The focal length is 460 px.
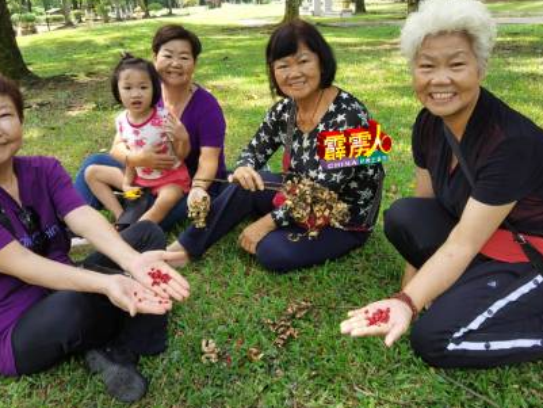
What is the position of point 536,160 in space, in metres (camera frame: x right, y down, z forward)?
(1.13, -0.19, 2.03)

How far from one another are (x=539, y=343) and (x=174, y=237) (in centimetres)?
254

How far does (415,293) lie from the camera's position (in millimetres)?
2044

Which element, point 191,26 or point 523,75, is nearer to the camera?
point 523,75

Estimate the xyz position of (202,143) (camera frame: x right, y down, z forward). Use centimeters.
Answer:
(-53, -47, 346)

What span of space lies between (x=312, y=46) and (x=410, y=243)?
129 cm

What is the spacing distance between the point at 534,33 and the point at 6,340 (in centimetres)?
1466

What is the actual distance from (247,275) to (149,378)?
1.04m

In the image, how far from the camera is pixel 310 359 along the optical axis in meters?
2.45

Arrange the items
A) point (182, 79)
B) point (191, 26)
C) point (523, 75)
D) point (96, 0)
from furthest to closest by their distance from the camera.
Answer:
point (96, 0) > point (191, 26) > point (523, 75) > point (182, 79)

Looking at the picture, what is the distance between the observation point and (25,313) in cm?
213

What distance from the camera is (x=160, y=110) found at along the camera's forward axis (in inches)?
133

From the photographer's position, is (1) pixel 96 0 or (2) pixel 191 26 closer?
(2) pixel 191 26

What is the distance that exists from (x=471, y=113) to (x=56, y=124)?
6.18 meters

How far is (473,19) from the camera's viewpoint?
199cm

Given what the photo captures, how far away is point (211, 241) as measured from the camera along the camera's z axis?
3306 mm

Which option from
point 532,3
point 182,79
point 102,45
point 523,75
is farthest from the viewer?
point 532,3

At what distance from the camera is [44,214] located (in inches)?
89.6

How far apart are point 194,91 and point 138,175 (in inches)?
31.1

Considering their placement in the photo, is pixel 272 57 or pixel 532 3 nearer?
pixel 272 57

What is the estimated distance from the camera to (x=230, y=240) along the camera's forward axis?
3614 mm

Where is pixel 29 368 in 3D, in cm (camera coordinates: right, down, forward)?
(-119, 80, 223)

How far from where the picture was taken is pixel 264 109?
272 inches
